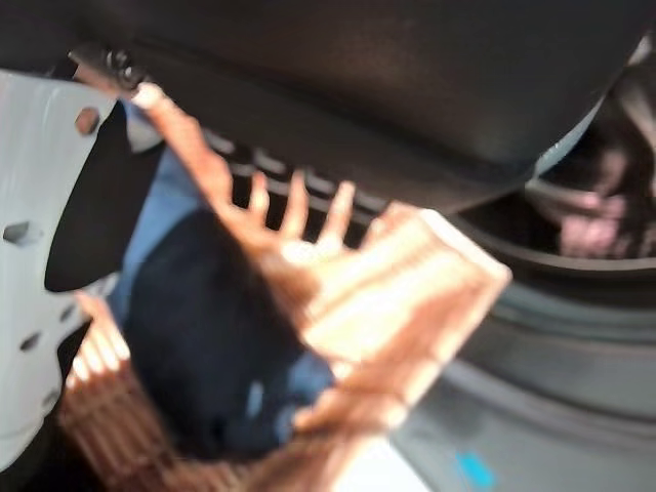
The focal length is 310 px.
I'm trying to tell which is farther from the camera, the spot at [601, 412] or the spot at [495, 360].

the spot at [495, 360]

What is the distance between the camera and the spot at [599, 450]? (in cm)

15.4cm

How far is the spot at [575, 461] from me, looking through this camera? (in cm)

15.5cm

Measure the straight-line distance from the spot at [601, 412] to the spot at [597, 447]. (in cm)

1.9cm

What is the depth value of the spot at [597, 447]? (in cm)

15.6cm

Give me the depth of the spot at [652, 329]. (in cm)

17.5cm

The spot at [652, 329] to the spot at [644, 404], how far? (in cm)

4.5cm

